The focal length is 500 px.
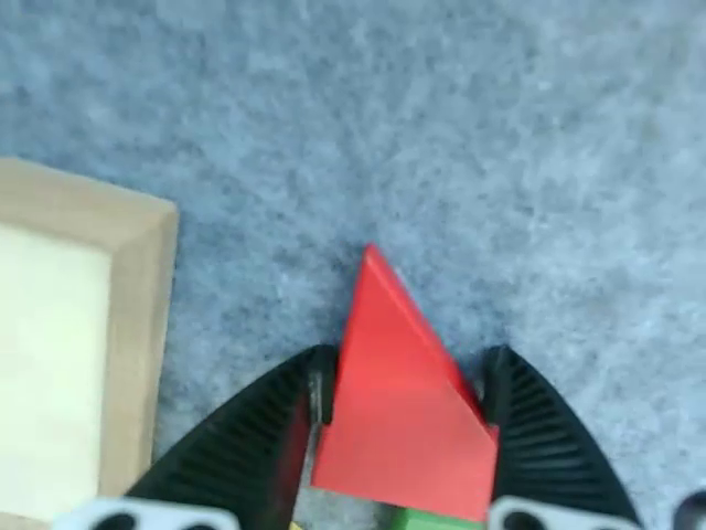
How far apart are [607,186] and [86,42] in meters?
0.101

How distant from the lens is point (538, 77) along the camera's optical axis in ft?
0.293

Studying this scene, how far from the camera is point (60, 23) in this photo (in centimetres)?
8.9

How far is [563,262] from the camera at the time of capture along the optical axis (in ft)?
0.349

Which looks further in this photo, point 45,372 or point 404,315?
point 45,372

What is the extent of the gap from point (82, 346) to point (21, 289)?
18 mm

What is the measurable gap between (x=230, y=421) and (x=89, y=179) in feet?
0.186

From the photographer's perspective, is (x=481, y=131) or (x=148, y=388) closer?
(x=481, y=131)

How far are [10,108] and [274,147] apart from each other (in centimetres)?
5.1

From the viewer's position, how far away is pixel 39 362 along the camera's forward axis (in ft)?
0.395

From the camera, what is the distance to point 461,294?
0.363 feet

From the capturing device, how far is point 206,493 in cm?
8.0

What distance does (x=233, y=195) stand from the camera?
102 millimetres

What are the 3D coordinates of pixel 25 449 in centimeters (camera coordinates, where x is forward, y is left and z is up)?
(13.6, 9.3, -5.1)

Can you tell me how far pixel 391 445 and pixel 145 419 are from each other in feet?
0.196

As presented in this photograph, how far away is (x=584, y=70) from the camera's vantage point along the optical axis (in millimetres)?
88

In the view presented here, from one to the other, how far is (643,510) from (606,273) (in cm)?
8.0

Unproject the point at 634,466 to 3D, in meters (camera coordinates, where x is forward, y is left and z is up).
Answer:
(0.133, -0.072, -0.054)

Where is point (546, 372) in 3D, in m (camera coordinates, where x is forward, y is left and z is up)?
(0.120, -0.044, -0.026)

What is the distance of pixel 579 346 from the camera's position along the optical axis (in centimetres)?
11.6
